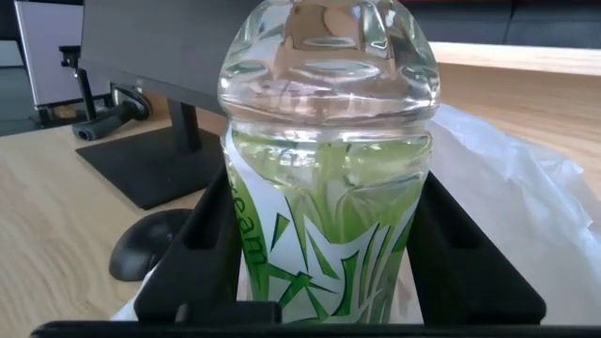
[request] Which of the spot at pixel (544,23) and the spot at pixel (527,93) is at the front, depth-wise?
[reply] spot at pixel (527,93)
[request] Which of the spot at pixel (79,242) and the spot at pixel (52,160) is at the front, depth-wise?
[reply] spot at pixel (79,242)
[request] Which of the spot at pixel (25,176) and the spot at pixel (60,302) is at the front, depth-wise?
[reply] spot at pixel (60,302)
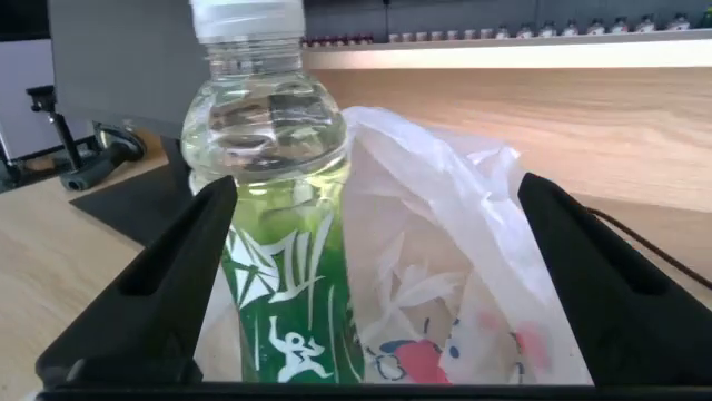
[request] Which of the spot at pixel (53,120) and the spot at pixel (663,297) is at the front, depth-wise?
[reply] spot at pixel (663,297)
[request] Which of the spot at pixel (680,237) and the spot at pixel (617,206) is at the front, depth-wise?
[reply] spot at pixel (680,237)
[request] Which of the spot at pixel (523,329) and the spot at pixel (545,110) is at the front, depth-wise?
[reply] spot at pixel (523,329)
